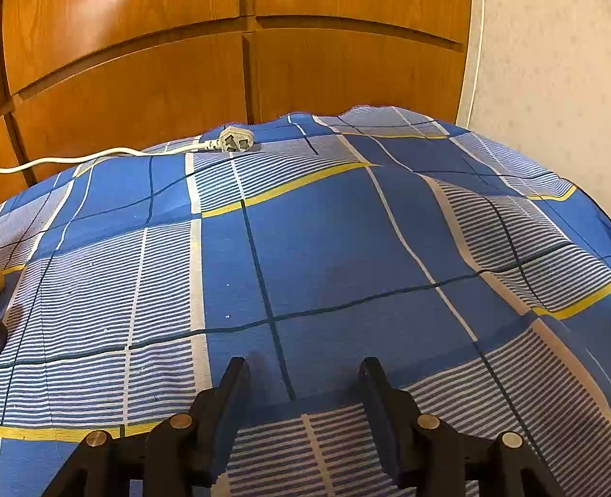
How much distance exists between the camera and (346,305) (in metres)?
0.15

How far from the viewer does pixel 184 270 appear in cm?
16.7

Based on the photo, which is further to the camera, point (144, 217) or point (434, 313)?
point (144, 217)

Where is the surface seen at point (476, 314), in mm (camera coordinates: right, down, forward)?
(94, 34, 140)

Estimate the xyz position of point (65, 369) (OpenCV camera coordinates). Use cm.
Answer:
(-13.0, 5.9, 10.9)

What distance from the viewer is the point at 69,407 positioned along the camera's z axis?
93 mm

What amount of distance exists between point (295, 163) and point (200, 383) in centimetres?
17.2

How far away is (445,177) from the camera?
0.903 feet

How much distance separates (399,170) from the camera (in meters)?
0.21

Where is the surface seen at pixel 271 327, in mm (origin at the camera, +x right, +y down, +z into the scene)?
(-16, 37, 136)

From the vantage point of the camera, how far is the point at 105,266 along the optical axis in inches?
6.75

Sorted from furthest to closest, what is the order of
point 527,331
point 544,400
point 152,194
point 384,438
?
point 152,194
point 527,331
point 544,400
point 384,438

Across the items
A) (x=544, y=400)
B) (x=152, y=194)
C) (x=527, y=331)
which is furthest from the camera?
(x=152, y=194)

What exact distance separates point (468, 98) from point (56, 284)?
2.167ft

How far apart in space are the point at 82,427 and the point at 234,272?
11.9cm

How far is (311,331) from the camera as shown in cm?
13.4

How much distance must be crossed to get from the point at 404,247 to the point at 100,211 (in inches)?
10.37

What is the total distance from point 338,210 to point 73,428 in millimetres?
205

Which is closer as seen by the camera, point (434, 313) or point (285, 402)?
point (285, 402)

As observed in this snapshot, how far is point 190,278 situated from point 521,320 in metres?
0.19

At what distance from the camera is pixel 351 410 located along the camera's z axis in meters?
0.10

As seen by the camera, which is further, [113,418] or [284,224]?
[284,224]

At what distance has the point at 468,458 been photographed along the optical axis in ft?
0.18
